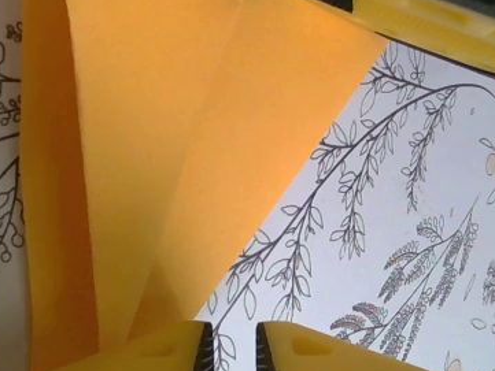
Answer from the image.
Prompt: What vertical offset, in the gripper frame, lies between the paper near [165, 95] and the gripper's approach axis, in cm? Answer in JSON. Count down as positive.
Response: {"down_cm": -4.2}

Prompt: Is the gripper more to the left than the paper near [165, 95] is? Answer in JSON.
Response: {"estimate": false}

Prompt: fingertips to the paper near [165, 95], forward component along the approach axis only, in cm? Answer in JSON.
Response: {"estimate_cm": 1.2}

